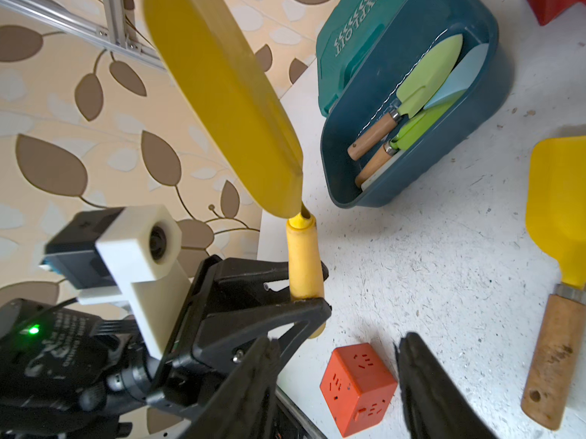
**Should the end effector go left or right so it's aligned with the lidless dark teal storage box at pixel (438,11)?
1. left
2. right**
2

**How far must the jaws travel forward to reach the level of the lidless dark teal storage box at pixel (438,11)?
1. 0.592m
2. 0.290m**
2

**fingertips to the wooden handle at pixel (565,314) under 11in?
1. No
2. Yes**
2

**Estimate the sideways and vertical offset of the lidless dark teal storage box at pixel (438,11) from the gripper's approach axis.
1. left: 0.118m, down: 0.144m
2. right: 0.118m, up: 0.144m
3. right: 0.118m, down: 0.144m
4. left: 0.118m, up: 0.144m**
2

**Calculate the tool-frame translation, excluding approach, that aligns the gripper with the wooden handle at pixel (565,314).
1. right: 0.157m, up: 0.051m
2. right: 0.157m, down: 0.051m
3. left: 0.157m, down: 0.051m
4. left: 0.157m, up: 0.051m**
2

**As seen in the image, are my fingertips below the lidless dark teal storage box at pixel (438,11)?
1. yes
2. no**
1

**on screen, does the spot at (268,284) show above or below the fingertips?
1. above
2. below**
1

